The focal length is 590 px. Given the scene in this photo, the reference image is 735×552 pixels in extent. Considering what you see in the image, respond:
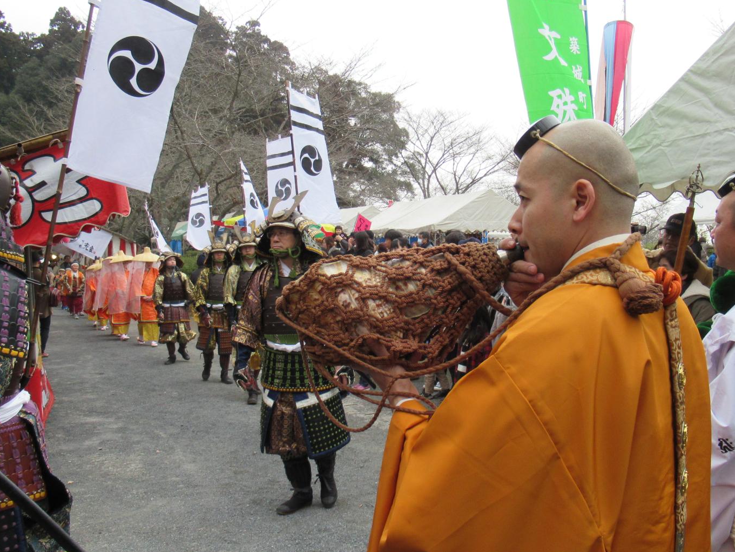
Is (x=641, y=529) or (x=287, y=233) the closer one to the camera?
(x=641, y=529)

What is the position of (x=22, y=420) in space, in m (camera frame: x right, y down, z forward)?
(-1.44, 0.60, 2.53)

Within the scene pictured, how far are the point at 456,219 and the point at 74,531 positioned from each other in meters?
13.1

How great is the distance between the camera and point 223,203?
785 inches

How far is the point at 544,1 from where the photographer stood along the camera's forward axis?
4790 mm

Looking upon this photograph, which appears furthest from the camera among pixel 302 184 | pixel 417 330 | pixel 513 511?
pixel 302 184

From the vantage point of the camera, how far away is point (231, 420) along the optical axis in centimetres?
724

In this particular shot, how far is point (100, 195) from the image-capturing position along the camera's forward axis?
439cm

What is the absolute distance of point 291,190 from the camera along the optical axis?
27.1ft

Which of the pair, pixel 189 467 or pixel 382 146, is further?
pixel 382 146

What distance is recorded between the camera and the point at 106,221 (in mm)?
4478

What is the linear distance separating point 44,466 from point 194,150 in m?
17.5

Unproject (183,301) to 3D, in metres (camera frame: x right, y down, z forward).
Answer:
(-3.52, 0.49, 11.54)

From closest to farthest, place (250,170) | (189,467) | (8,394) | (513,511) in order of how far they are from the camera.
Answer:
(513,511) → (8,394) → (189,467) → (250,170)

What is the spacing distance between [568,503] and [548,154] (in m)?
0.69

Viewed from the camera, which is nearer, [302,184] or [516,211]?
[516,211]

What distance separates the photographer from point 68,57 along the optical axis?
25616mm

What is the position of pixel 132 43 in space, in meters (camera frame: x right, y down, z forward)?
(-1.34, -1.33, 3.48)

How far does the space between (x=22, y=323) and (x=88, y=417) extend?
5937 mm

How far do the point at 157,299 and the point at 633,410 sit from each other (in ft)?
37.2

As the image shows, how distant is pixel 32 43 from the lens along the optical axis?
2958cm

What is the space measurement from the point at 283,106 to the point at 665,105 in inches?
684

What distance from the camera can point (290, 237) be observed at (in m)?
4.73
